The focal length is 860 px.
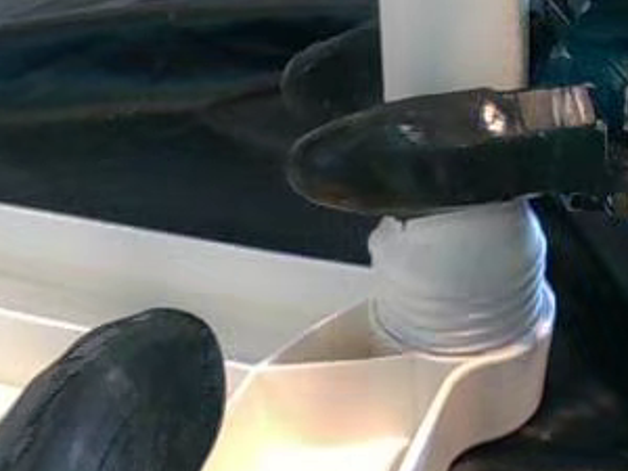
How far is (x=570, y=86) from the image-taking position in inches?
7.62

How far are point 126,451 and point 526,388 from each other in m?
0.176

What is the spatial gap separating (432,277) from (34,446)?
0.162 metres

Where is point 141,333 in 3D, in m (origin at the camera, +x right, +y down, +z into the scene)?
(-0.017, 0.010, 0.089)

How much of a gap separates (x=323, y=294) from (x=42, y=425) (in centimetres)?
18.5

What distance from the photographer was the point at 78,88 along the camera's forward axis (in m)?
0.426

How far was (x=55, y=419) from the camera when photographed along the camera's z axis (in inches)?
2.85

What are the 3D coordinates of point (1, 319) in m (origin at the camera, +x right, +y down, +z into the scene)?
(-0.090, 0.025, 0.257)

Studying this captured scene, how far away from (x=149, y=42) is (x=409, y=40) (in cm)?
26.0

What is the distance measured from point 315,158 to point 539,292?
0.080 metres

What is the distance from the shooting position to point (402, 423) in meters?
0.224

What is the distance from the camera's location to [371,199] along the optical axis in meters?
0.195

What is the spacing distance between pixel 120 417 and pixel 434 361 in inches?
6.03

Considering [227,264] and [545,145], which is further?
[227,264]

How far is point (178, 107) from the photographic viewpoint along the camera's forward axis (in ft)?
1.372

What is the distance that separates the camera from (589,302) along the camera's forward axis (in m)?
0.271

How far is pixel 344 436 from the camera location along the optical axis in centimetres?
22.4

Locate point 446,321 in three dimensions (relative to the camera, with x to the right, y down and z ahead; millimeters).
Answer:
(35, 23, 225)

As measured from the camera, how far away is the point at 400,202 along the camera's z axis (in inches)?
7.63
